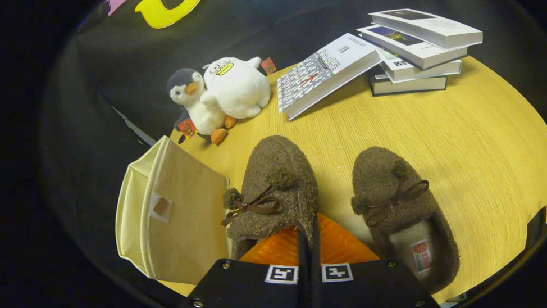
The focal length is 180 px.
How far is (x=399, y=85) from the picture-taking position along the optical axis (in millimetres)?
261

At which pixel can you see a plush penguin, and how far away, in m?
(194, 101), 0.424 m

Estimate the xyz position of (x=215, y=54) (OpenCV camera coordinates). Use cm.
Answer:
(-25.1, -43.4, 60.3)

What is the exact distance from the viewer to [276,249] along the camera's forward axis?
0.10 meters

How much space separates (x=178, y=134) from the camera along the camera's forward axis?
2.309 feet

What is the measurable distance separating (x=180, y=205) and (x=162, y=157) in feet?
0.28

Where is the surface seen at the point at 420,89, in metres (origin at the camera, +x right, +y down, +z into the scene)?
(0.274, -0.143, 0.248)

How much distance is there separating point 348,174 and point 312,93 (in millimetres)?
190

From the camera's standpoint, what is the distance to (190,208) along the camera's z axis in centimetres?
25.4

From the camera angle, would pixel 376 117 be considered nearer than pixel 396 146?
No

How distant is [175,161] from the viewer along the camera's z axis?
26.6cm

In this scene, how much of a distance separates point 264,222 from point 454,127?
12.69 inches

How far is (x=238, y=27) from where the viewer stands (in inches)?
20.34

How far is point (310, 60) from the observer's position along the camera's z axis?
0.40m

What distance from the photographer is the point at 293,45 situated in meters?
0.58

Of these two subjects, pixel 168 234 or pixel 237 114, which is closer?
pixel 168 234

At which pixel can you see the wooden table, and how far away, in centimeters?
(450,160), 17.8 centimeters

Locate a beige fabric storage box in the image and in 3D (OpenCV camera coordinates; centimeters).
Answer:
(169, 216), at (-14.8, 9.7, 21.1)

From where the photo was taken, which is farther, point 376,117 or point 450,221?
point 376,117

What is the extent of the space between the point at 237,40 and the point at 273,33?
14.0 centimetres

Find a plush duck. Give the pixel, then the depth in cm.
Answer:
[236, 84], 40.8 cm
